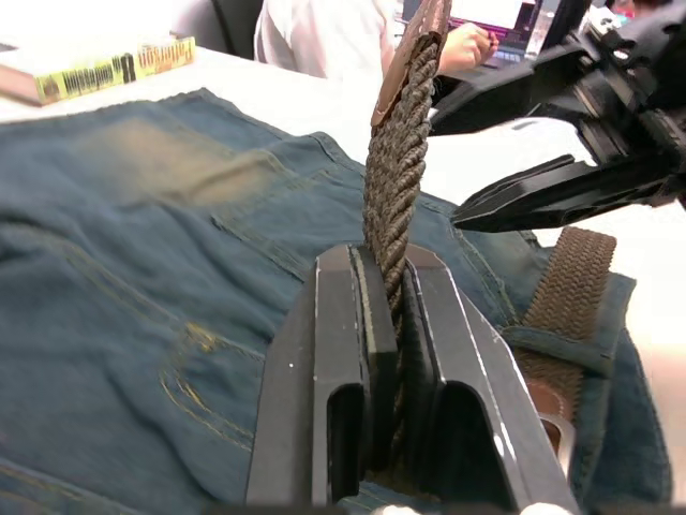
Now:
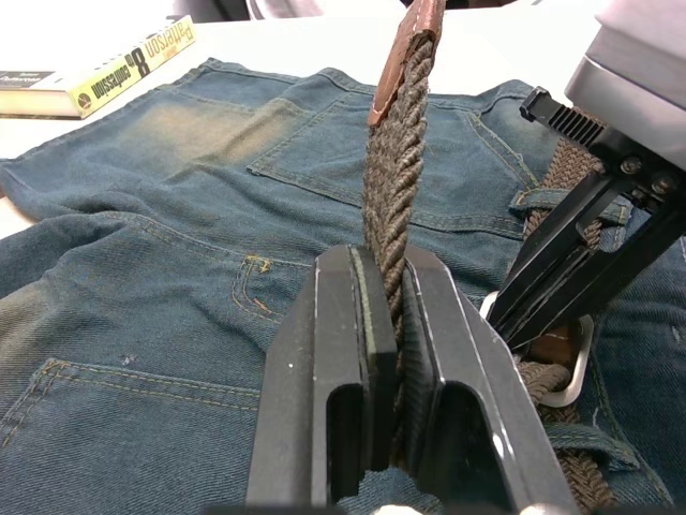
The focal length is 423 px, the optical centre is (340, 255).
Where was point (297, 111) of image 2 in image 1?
[279, 168]
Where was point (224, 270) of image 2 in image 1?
[158, 339]
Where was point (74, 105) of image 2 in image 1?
[38, 91]
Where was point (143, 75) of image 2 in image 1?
[126, 82]
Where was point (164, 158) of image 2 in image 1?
[122, 180]
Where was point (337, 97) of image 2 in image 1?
[323, 164]
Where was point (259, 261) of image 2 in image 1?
[203, 336]
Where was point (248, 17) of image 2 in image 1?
[252, 57]
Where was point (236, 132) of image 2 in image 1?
[210, 174]
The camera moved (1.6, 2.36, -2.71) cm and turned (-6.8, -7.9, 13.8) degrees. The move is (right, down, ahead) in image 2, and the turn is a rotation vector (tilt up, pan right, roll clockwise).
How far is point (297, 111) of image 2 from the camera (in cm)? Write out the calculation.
In image 1: (279, 168)
Lens distortion: small
With the camera's turn undone = (279, 168) rotated by (6.8, 7.9, -13.8) degrees = (311, 127)
Shift in y = 127 - 111 = 16 px
Pixels from centre = 127 - 255 = -128 px
Depth = (focal length * move down - pixels from centre * move ahead) / shift = (423 * 2.36 - (-128) * (-2.71)) / 16 = (998.28 - 346.88) / 16 = 651.4 / 16 = 40.7 cm
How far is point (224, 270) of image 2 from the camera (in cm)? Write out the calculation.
In image 1: (158, 339)
Lens distortion: small
With the camera's turn undone = (158, 339) rotated by (6.8, 7.9, -13.8) degrees = (244, 317)
Shift in y = 317 - 270 = 47 px
Pixels from centre = 317 - 255 = 62 px
Depth = (focal length * move down - pixels from centre * move ahead) / shift = (423 * 2.36 - 62 * (-2.71)) / 47 = (998.28 - (-168.02)) / 47 = 1166.3 / 47 = 24.8 cm
